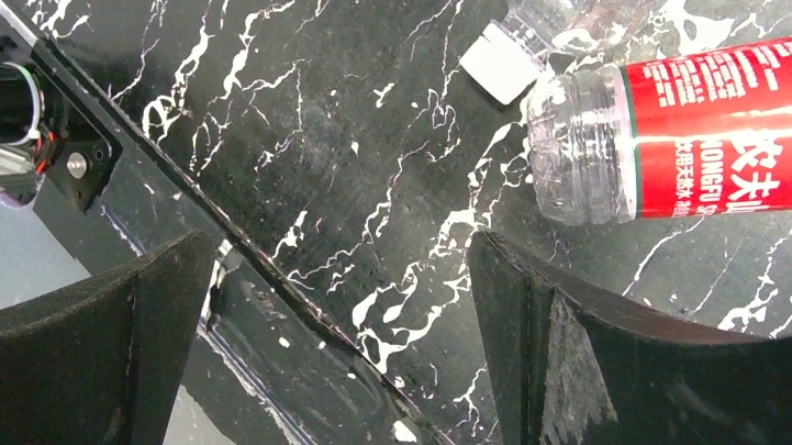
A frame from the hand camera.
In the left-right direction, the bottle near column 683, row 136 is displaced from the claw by 11.6 cm to the right.
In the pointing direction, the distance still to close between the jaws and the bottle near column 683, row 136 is 3.0 cm.
